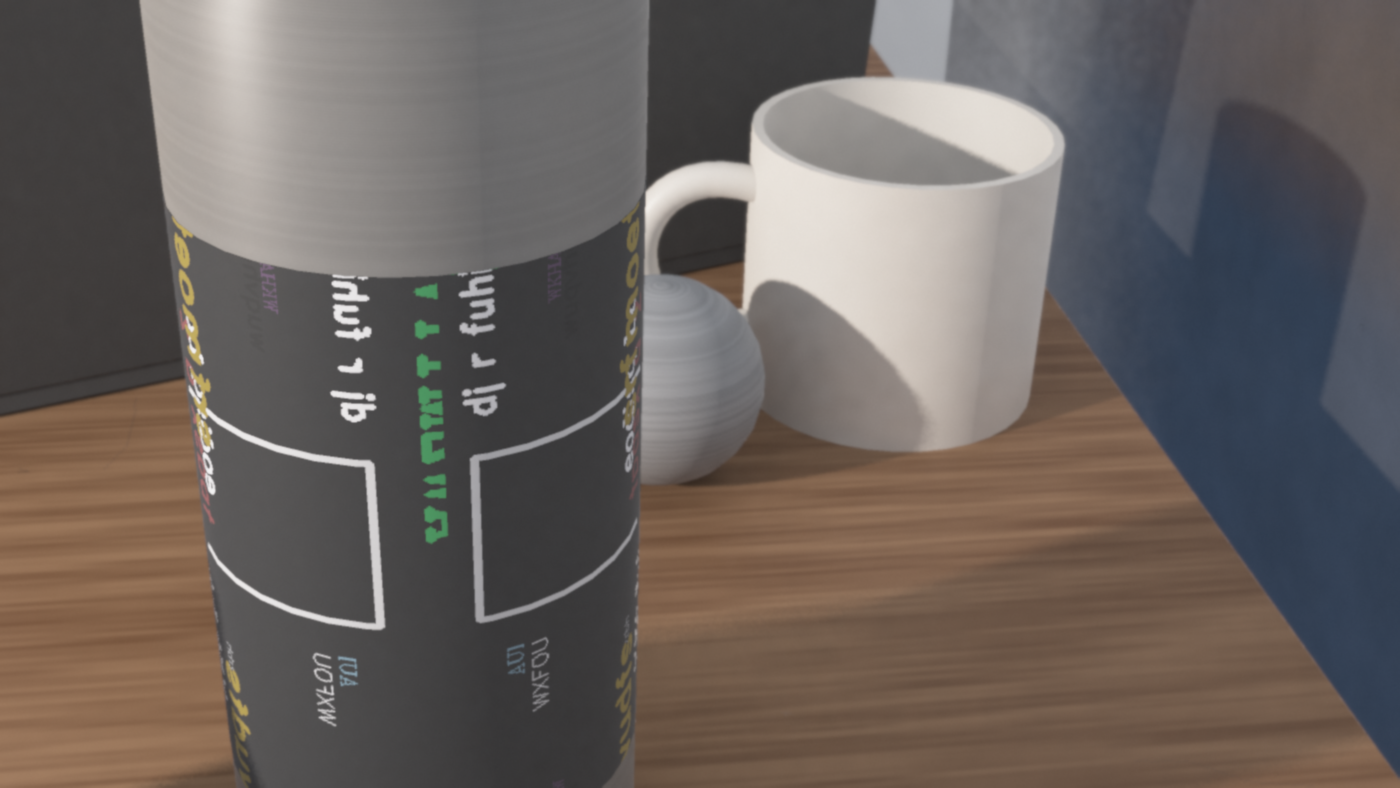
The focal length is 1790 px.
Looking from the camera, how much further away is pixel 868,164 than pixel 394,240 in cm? 30.6 cm
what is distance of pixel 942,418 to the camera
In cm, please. 50.6 cm
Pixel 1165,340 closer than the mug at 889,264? no
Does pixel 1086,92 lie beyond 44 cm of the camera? yes
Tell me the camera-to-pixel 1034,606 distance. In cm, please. 44.6 cm
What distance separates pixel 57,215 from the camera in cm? 48.3 cm
